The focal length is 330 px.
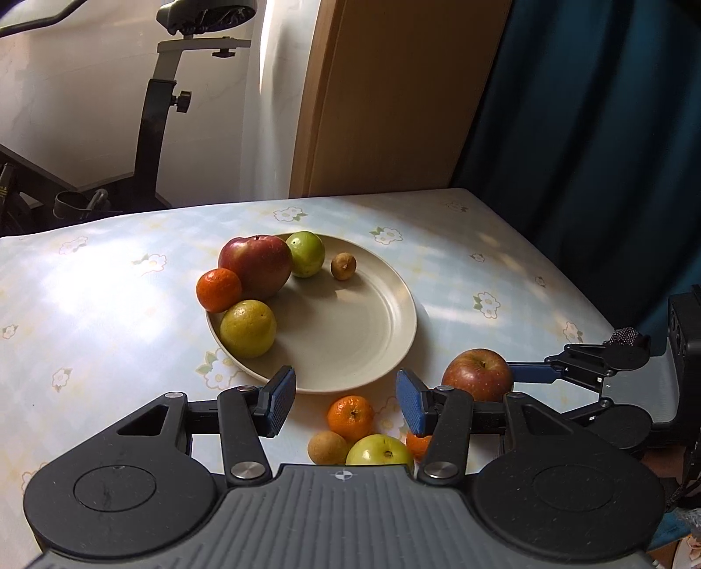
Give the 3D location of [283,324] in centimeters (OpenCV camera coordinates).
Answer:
(-5.9, 2.4, 29.9)

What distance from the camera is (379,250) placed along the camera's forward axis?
0.416 metres

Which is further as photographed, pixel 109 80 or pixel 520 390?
pixel 109 80

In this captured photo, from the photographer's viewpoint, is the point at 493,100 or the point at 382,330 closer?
the point at 382,330

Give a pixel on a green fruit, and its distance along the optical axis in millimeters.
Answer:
(306, 254), 320 millimeters

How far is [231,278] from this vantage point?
0.254 m

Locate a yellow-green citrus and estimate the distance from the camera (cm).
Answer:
(247, 328), 24.0 cm

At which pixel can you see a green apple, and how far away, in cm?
(378, 451), 19.6 cm

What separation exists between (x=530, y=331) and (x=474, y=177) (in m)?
0.394

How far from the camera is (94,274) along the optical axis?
0.291 metres

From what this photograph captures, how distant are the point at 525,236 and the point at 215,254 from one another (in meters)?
0.573

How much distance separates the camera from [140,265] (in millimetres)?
316

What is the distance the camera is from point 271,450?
220 millimetres

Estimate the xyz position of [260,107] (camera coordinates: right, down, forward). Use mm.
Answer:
(-214, -470, 690)

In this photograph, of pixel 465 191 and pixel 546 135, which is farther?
pixel 465 191

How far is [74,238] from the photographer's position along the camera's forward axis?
321 mm

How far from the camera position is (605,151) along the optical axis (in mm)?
390

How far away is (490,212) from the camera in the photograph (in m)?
0.574

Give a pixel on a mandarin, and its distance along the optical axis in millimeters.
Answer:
[218,289], 247 millimeters

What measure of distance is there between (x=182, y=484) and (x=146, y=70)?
1037 mm

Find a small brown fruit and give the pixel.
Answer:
(343, 266)

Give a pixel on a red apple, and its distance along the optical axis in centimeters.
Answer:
(256,265), 27.5 centimeters

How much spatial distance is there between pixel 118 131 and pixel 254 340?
0.932 m
